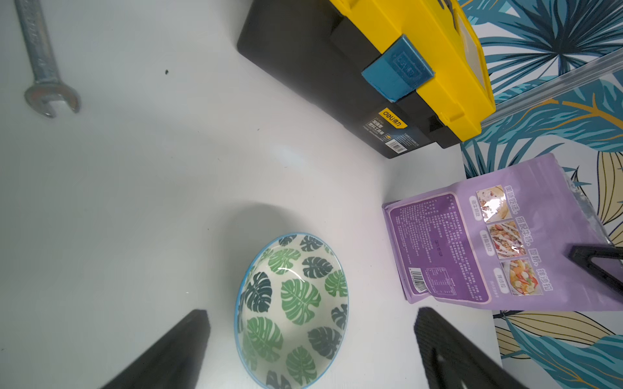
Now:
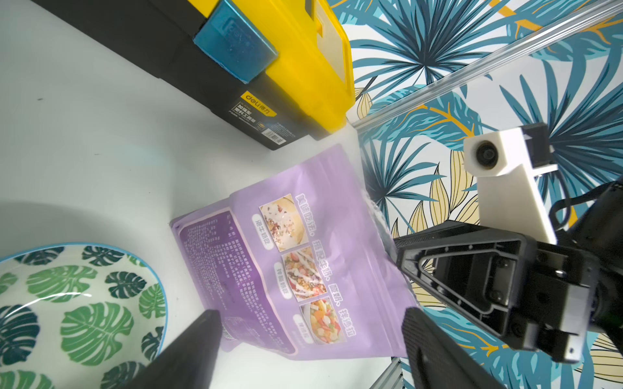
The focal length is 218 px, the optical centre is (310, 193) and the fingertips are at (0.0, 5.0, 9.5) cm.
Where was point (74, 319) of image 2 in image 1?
[286, 288]
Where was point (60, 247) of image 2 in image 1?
[295, 235]
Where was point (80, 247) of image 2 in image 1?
[303, 236]
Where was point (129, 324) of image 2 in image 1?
[317, 298]
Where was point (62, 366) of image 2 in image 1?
[283, 321]
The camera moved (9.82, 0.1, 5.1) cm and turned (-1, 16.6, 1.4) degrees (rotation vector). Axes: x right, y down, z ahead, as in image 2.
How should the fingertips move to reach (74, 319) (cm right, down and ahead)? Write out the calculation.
In image 1: (286, 288)
Lens distortion: small
Without the rotation = (286, 288) rotated by (1, -16.6, -1.4) degrees = (221, 292)
Parallax in x = 221 - 74 = 147 px
Pixels from centre = 221 - 310 = -89 px
Depth = (focal length * move right - pixels from centre * move ahead) / parallax = (218 * 9.82 - (-89) * 5.1) / 147 = (2140.76 - (-453.9)) / 147 = 2594.66 / 147 = 17.7 cm
Right of the camera ≈ -19.3 cm
Down from the camera ≈ 9.7 cm
Offset = (right, down, depth) - fingertips = (-19.3, 9.7, 17.7) - (0.0, 5.0, 9.5) = (-19.3, 4.7, 8.2) cm
Would the fingertips close on that exact spot? no
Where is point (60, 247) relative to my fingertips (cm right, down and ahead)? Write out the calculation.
In image 1: (295, 235)
Lens distortion: small
Without the rotation = (295, 235) rotated by (1, -16.6, -1.4) degrees = (230, 235)
Parallax in x = 230 - 60 = 170 px
Pixels from centre = 230 - 310 = -80 px
Depth = (focal length * move right - pixels from centre * move ahead) / parallax = (218 * 9.82 - (-80) * 5.1) / 170 = (2140.76 - (-408)) / 170 = 2548.76 / 170 = 15.0 cm
Right of the camera ≈ -17.3 cm
Down from the camera ≈ 3.5 cm
Offset = (right, down, depth) - fingertips = (-17.3, 3.5, 15.0) - (0.0, 5.0, 9.5) = (-17.3, -1.5, 5.5) cm
Would the fingertips close on that exact spot? no
